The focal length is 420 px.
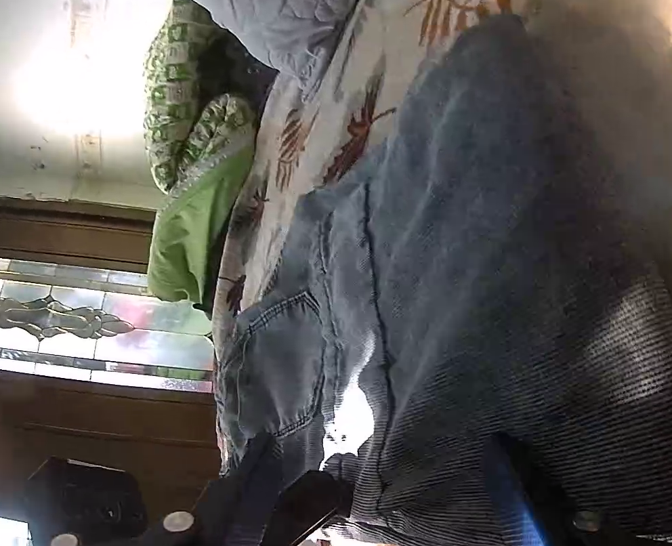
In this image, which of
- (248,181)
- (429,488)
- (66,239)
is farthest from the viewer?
(66,239)

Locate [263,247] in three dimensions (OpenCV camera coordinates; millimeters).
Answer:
(-107, -38, 608)

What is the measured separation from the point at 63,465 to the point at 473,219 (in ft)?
0.751

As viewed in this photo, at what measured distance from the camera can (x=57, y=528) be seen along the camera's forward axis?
13.3cm

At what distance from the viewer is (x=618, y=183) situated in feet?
0.330

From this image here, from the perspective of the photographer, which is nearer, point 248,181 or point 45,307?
point 248,181

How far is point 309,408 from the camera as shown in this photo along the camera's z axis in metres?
0.272

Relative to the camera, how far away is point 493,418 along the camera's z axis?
0.371 feet

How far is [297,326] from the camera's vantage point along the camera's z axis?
321 mm

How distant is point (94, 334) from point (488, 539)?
1.243 meters

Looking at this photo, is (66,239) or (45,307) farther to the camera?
(66,239)

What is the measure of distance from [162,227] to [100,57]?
60.7 centimetres

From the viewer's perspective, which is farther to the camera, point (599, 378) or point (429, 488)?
point (429, 488)

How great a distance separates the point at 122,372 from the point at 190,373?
0.210 meters

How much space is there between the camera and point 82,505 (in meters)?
0.162

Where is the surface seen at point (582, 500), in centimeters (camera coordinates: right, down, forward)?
(6.2, 5.6, 8.0)

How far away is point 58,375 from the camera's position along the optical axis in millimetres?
976

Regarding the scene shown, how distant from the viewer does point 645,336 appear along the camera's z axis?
3.01 inches

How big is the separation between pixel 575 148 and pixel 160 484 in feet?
3.866

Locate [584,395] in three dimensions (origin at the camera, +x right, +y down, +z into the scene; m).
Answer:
(0.063, 0.030, 0.088)

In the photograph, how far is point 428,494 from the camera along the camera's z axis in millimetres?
130

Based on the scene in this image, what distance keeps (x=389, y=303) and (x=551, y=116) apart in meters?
0.101

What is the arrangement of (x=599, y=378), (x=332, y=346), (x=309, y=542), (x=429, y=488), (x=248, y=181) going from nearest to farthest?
(x=599, y=378), (x=429, y=488), (x=332, y=346), (x=309, y=542), (x=248, y=181)
